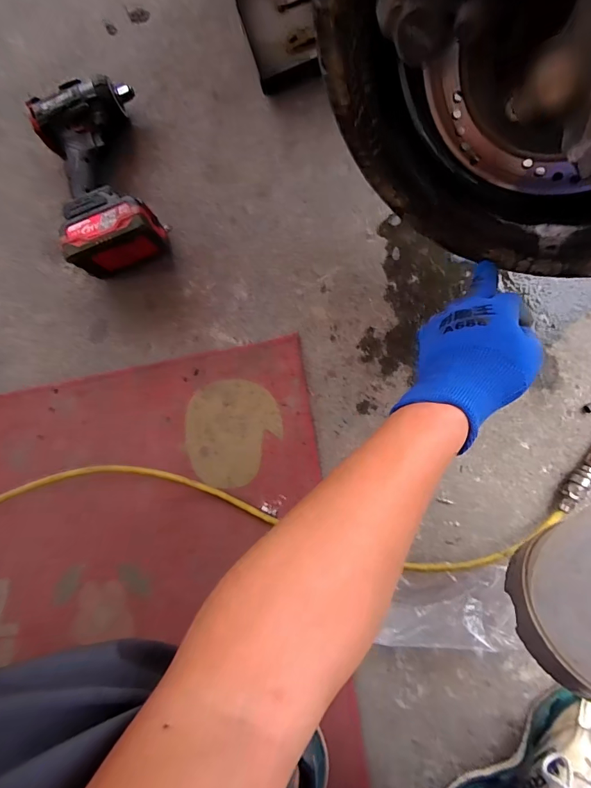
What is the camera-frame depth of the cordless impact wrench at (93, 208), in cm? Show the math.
Edge pixels: (72, 79), (120, 273)
Real size across the view ≈ 25.9 cm
Apparent size = √((120 − 72)² + (273 − 79)²) = 200 px
Focal length ≈ 390 px
Distance from the camera = focal length × real size ÷ apparent size = 390 × 25.9 ÷ 200 = 50.5 cm
